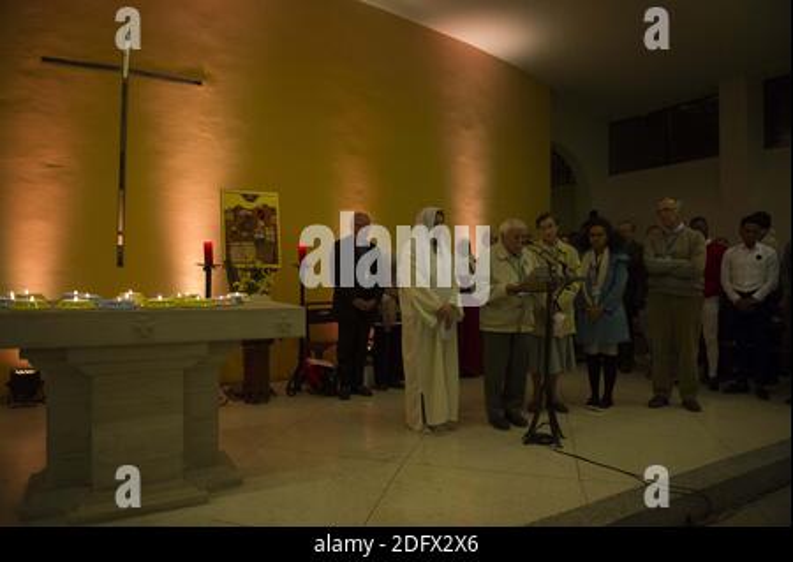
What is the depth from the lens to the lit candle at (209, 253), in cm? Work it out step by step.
Edges: (207, 240), (208, 265)
True span across the line of sight ≈ 20.4 cm
Span in the image = sqrt((208 - 207)^2 + (265 - 240)^2) = 25 px
Focal length ≈ 590 px
Distance from the camera = focal length * true span / span in the image = 590 * 20.4 / 25 = 481.4 cm
